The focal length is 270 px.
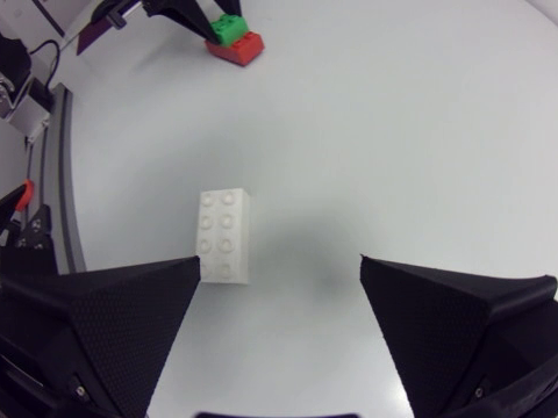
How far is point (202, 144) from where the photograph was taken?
221 mm

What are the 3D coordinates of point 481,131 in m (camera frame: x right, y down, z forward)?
(0.176, -0.064, 0.173)

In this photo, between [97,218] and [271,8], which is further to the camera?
[271,8]

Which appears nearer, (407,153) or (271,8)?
(407,153)

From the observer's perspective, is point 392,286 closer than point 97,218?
Yes

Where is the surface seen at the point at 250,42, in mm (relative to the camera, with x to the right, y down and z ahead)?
(-29, -162, 221)

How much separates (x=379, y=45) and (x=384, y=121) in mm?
104

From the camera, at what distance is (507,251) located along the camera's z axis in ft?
0.461

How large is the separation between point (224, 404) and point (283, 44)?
33.6cm

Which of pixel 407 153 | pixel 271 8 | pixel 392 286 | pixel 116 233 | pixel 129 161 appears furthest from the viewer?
pixel 271 8

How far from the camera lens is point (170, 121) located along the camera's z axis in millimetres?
241

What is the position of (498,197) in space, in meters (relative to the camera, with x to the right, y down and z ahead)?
(0.170, -0.006, 0.154)

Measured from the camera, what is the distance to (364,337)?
0.488ft

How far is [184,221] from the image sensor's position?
20.0 cm

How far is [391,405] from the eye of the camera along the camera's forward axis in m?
0.128

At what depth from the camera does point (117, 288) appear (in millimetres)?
57

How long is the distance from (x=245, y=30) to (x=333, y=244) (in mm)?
221

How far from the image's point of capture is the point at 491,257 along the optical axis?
14.3 centimetres

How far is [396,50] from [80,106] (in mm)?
445

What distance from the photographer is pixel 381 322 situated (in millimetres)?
91

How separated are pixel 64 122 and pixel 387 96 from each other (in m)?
0.421

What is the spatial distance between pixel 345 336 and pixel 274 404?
69 millimetres

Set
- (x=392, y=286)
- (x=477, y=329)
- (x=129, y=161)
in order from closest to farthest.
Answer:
1. (x=477, y=329)
2. (x=392, y=286)
3. (x=129, y=161)
